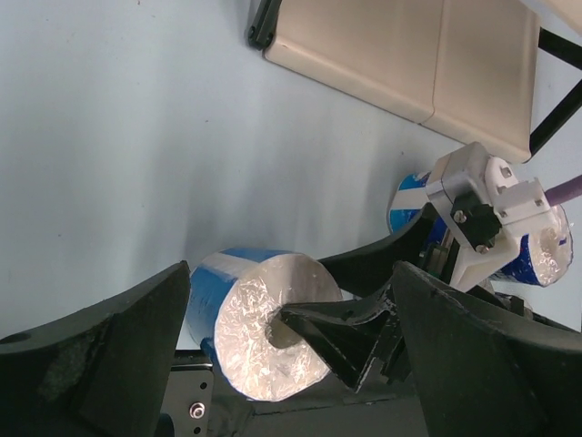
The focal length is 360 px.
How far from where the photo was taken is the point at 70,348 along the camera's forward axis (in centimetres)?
6.9

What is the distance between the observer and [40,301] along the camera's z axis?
274 millimetres

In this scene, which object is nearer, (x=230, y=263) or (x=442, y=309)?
(x=442, y=309)

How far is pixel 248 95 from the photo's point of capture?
35.9cm

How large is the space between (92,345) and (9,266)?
0.254m

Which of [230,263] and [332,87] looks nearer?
[230,263]

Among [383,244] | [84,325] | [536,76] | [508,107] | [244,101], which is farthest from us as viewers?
[536,76]

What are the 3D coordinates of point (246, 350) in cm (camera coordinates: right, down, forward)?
(-3.3, 9.0, 24.8)

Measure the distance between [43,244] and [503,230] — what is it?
31.5cm

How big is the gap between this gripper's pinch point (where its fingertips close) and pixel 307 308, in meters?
0.111

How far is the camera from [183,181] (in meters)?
0.327

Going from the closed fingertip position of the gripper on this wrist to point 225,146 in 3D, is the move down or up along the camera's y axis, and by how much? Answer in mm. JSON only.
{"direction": "up", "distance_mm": 91}

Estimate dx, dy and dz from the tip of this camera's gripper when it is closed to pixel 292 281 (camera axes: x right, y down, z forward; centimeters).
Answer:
(0.1, 2.7, 11.8)

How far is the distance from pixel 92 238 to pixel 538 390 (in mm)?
311

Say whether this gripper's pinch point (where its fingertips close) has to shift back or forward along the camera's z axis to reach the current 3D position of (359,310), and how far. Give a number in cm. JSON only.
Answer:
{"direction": "forward", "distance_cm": 6.7}

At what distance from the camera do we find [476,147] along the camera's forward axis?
7.27 inches

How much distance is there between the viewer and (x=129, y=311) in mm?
93

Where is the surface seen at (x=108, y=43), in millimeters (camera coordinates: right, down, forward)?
(-157, -151, 299)

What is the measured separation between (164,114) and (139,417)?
27.7 cm

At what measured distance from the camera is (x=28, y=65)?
0.894ft

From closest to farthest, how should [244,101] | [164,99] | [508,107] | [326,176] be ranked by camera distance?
[164,99] → [244,101] → [326,176] → [508,107]

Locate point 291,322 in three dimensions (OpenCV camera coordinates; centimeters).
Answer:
(-0.2, 7.4, 25.8)

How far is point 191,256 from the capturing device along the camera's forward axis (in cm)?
33.1

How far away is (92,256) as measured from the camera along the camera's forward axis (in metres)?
0.291

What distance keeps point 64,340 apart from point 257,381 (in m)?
0.204

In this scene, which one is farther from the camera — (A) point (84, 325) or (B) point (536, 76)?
(B) point (536, 76)

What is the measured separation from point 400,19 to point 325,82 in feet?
0.445
